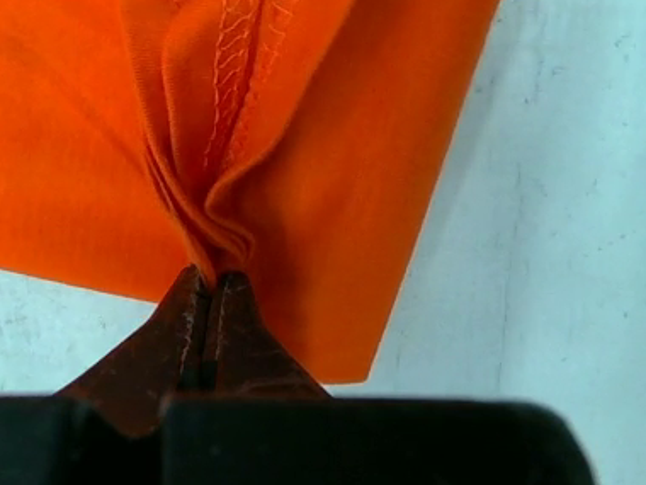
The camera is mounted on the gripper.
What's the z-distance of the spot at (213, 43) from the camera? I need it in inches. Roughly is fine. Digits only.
5

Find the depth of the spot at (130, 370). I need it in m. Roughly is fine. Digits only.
0.09

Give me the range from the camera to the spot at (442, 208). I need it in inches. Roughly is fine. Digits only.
7

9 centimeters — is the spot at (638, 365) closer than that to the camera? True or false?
False.

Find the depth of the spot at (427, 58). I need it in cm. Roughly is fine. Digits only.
14

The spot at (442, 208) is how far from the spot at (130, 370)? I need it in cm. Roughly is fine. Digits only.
10

